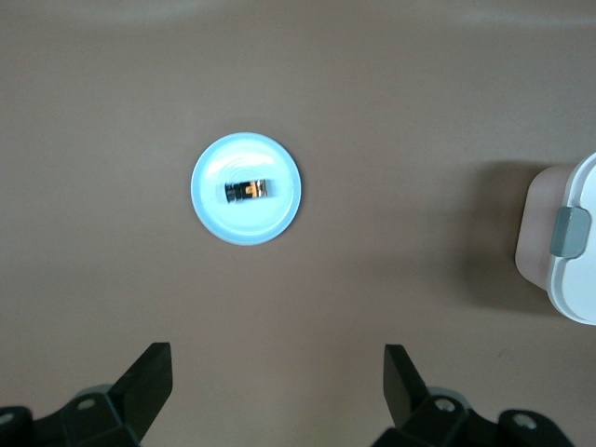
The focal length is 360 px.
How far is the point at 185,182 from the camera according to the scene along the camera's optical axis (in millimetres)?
620

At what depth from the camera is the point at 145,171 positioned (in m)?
0.62

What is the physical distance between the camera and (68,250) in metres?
0.64

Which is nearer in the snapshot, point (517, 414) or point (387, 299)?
point (517, 414)

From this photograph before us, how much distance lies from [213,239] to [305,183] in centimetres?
18.8

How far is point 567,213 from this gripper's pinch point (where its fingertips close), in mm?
460

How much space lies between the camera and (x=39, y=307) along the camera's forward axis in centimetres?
66.1

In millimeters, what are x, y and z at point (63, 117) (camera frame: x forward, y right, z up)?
(613, -406, 188)

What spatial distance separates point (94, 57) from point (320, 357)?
2.121 ft

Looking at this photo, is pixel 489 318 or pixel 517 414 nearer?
pixel 517 414

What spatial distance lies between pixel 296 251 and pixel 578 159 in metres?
0.49

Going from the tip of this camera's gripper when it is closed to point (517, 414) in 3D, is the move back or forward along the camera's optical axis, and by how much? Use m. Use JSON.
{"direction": "back", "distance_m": 0.065}

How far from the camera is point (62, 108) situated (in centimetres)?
61.0

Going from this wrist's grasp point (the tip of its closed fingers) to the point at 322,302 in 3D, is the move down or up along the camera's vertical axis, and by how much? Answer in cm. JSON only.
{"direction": "down", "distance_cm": 7.0}

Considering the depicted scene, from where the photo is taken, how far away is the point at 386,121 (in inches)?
23.34

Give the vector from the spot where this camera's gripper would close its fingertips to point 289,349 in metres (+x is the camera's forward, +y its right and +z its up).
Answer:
(0.489, -0.011, -0.159)

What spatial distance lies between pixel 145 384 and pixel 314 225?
1.658ft

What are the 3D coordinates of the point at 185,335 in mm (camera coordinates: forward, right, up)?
(658, -211, -198)

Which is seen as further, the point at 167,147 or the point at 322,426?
the point at 322,426

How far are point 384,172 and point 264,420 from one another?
50.5 centimetres

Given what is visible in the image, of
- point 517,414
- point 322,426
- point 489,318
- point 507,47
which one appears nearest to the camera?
point 517,414

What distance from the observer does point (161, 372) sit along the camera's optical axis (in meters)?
0.14

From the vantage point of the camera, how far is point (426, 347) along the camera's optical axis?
64.3cm

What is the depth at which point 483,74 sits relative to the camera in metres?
0.58

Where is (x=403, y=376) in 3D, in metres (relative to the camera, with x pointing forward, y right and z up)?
(0.123, 0.035, -0.051)

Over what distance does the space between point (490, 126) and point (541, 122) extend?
0.08 metres

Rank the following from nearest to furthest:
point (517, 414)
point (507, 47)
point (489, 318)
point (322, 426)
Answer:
point (517, 414) < point (507, 47) < point (489, 318) < point (322, 426)
